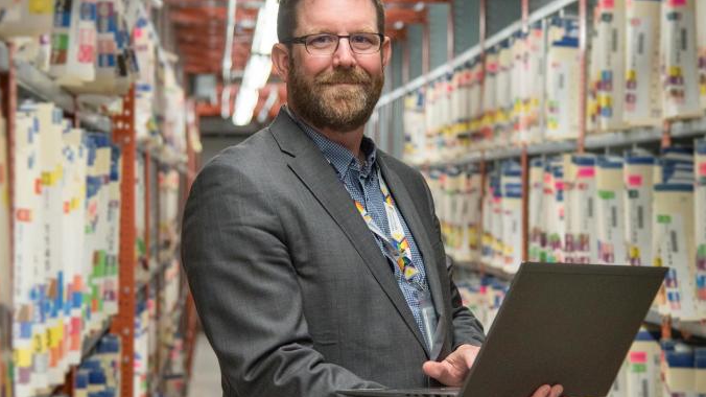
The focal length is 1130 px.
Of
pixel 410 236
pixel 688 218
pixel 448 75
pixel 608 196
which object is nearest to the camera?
pixel 410 236

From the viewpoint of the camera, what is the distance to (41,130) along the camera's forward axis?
82.0 inches

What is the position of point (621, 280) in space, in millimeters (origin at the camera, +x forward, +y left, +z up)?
(2006, -480, -146)

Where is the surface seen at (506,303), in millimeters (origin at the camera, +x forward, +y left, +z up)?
(1805, -246, -168)

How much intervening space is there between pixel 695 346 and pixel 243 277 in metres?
1.90

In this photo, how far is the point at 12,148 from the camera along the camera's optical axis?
71.8 inches

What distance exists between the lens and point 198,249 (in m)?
2.17

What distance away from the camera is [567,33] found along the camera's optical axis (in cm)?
470

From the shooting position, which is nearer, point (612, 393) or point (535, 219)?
point (612, 393)

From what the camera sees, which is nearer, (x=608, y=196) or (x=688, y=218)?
(x=688, y=218)

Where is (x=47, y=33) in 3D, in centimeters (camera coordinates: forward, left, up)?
(199, 54, 29)

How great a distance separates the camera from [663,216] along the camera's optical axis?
3358mm

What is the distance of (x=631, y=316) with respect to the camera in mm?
2106

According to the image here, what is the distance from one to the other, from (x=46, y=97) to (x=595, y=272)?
1.21m

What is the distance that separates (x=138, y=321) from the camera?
479 centimetres

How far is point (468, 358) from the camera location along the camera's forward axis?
2.14 meters

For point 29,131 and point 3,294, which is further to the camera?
point 29,131

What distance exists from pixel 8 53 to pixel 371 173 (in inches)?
35.2

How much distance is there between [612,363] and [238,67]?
1479 centimetres

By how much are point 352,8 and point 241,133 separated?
66.8ft

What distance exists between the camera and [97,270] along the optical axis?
318 centimetres

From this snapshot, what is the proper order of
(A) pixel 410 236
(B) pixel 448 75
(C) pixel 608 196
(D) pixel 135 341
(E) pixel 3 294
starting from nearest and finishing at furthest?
(E) pixel 3 294, (A) pixel 410 236, (C) pixel 608 196, (D) pixel 135 341, (B) pixel 448 75

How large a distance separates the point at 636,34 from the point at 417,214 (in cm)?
147
